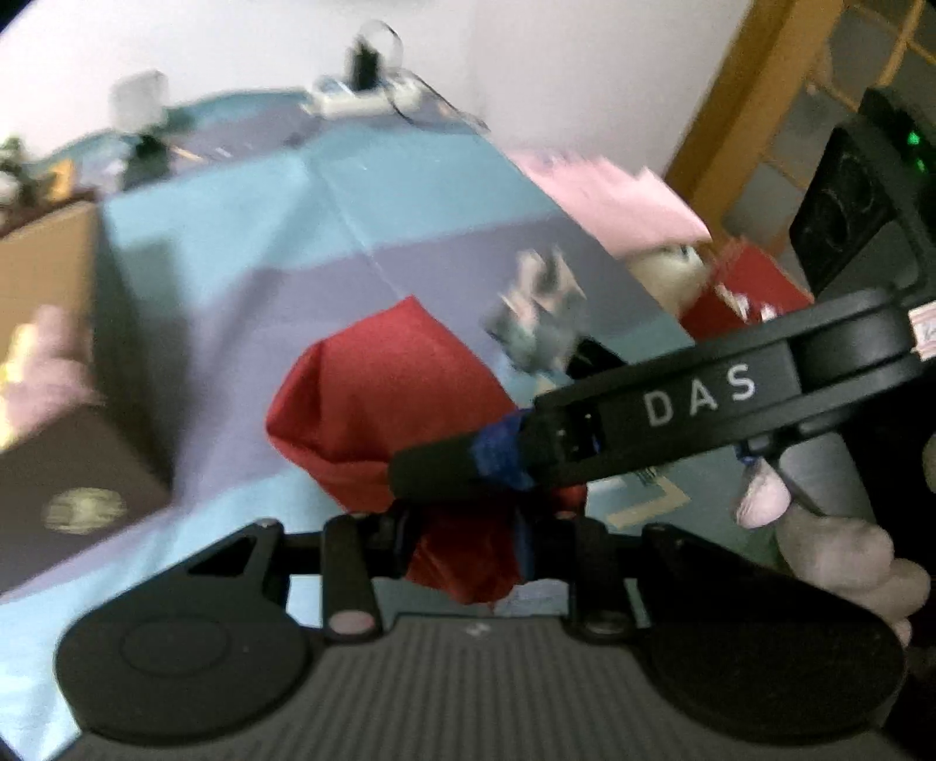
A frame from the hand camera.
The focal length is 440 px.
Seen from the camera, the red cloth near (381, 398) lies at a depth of 14.4 centimetres.
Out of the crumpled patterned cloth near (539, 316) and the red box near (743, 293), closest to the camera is the crumpled patterned cloth.
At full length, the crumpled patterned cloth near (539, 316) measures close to 9.4 centimetres.
